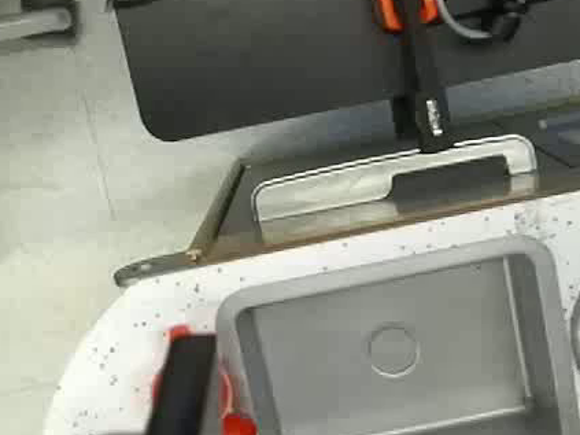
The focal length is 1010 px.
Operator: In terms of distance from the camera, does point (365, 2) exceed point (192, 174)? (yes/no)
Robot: no
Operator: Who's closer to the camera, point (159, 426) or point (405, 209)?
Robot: point (159, 426)
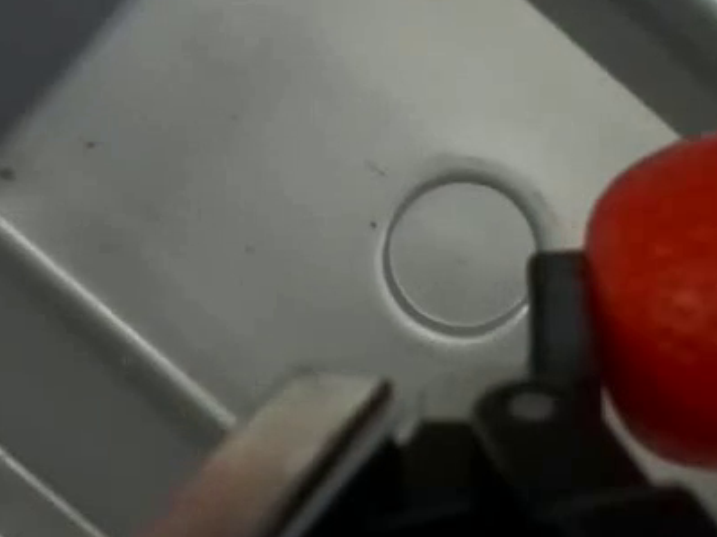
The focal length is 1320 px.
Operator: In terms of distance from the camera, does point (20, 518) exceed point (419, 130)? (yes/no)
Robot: no
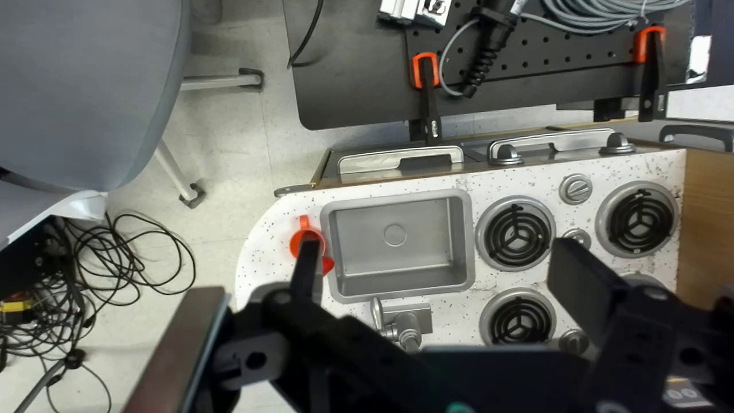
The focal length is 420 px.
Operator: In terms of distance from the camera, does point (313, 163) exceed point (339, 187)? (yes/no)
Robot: yes
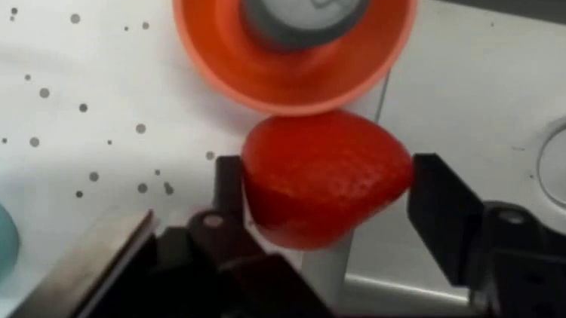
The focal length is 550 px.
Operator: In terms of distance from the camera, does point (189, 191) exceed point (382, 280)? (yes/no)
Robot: no
